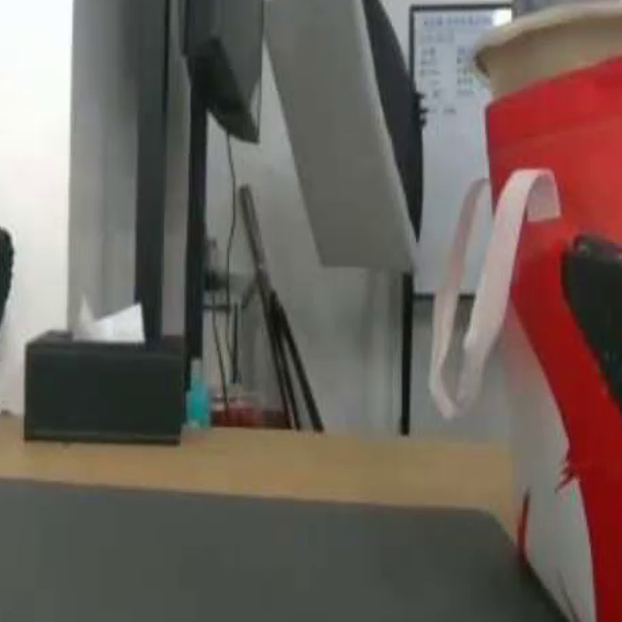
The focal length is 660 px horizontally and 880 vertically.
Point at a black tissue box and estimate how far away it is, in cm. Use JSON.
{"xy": [91, 390], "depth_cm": 84.8}
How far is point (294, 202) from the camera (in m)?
3.240
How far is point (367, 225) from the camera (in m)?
1.979
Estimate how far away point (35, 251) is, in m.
0.965
